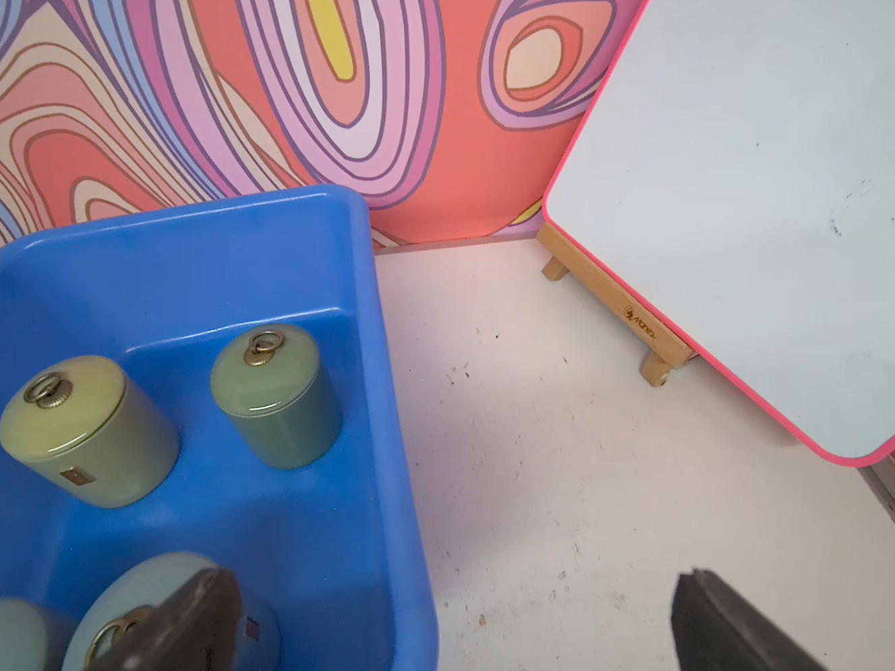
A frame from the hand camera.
Operator: Measuring sideways from the green canister at 272,388, which edge of the frame, left or right, could a ruler reach in the shortest distance?
Robot: left
Operator: If you nudge a selection box from the tea canister at 88,431 to the green canister at 272,388 on this image using arrow keys, do you press right or left?
Robot: right
